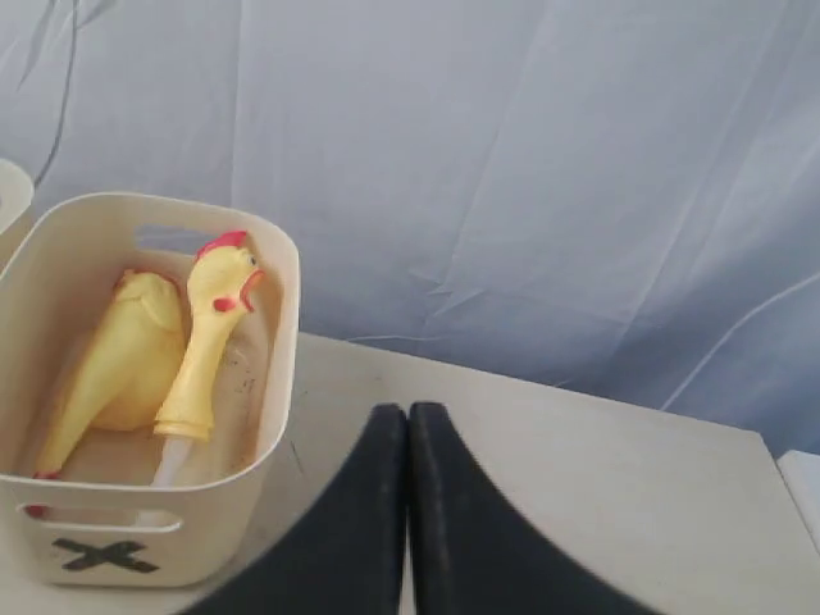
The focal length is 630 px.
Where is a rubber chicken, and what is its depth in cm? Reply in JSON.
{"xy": [118, 385], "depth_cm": 43.8}
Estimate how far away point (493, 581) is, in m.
0.064
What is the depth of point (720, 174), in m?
0.613
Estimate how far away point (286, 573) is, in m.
0.066
